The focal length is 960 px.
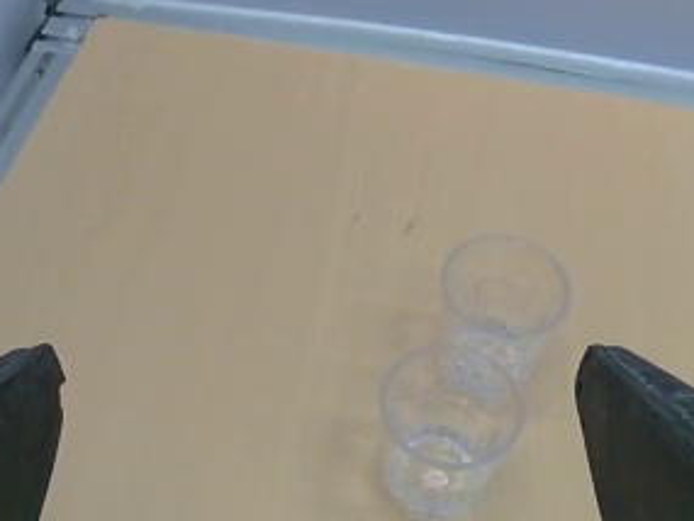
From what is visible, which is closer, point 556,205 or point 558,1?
point 556,205

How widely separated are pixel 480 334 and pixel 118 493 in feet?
0.634

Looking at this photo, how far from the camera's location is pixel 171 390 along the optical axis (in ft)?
1.618

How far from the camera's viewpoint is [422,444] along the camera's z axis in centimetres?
48.0

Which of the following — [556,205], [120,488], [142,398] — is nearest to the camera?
[120,488]

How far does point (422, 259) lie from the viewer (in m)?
0.560

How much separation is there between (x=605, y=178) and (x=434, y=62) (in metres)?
0.155

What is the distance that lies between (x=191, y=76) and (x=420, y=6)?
17.3 centimetres

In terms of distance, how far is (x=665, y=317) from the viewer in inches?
21.33

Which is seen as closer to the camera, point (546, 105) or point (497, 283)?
point (497, 283)

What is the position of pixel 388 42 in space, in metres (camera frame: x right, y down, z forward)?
(0.030, -0.159, 0.695)

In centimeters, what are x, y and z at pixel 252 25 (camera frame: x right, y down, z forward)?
(-7.0, -17.3, 70.2)

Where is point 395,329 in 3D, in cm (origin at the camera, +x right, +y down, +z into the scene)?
(2.7, 3.8, 52.6)

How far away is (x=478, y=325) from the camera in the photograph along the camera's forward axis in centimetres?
48.0

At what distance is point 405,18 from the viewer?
2.285 feet

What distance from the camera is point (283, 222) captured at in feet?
1.876

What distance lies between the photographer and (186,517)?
1.473ft

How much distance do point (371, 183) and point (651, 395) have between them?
0.482 m

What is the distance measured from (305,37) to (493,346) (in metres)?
0.317

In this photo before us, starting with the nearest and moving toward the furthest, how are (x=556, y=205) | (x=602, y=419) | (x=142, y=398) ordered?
(x=602, y=419) → (x=142, y=398) → (x=556, y=205)

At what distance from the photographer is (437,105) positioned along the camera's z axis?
2.131 ft

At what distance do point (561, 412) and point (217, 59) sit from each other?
34.4cm

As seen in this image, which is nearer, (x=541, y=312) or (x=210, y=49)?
(x=541, y=312)
